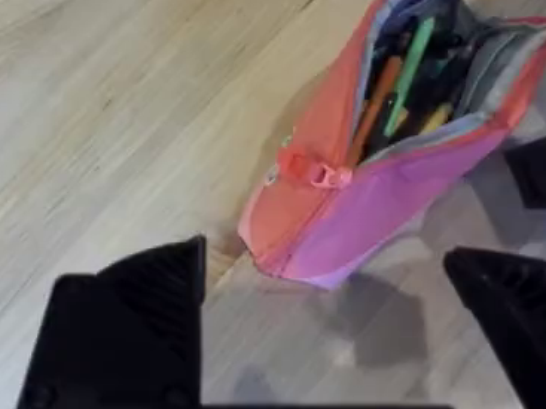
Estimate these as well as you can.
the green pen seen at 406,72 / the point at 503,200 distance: 4.5 in
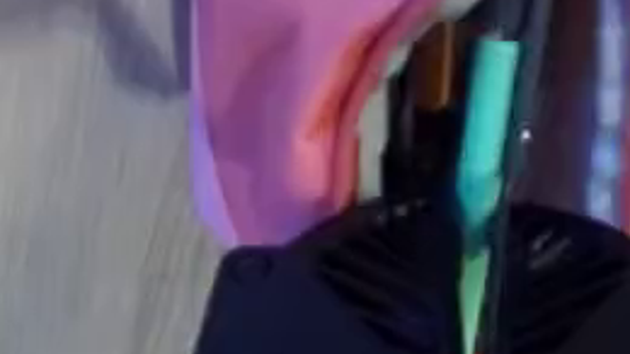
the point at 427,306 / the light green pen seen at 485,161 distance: 1.5 in
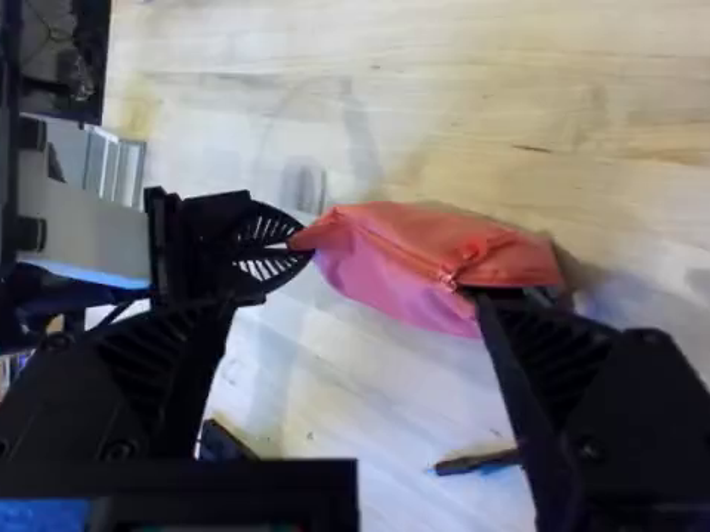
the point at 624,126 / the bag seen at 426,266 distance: 6.0 in
